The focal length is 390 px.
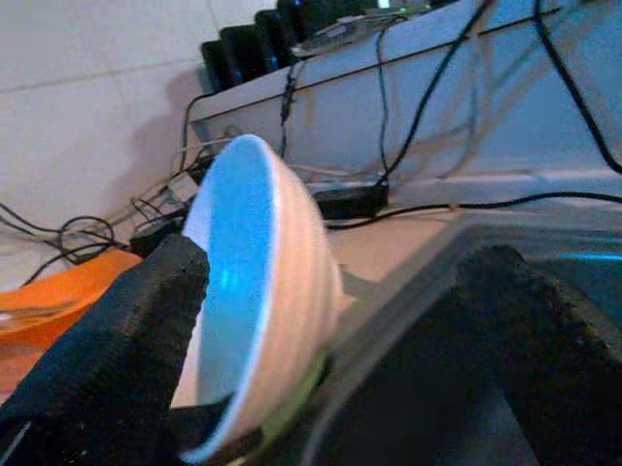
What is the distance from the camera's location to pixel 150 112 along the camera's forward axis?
0.83m

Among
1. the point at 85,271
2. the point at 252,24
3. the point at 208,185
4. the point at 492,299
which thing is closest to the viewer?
the point at 492,299

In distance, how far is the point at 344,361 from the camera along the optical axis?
302 millimetres

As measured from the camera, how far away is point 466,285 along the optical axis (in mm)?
100

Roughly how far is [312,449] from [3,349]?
40.5 centimetres

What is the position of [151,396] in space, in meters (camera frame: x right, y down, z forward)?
(-0.028, 0.030, 0.069)

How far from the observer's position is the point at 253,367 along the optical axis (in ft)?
0.48

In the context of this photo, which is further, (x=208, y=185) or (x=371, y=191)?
(x=371, y=191)

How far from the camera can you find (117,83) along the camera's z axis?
796mm

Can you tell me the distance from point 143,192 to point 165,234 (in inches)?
11.04

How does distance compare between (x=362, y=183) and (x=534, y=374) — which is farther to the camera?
(x=362, y=183)

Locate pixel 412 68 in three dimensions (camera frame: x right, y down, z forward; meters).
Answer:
(0.123, -0.189, 0.463)

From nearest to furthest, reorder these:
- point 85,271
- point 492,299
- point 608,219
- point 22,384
1. point 22,384
2. point 492,299
3. point 608,219
4. point 85,271

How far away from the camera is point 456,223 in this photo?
465 millimetres

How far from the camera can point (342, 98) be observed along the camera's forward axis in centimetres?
55.3

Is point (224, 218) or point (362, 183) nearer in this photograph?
point (224, 218)

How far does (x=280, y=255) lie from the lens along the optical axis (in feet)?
0.51

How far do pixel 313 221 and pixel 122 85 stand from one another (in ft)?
2.57

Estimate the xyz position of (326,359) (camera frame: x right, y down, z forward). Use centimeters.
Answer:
(1.3, 10.5, 30.7)

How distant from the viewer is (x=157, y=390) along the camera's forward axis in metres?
0.07

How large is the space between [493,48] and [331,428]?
0.38 metres

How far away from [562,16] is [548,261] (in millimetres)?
216
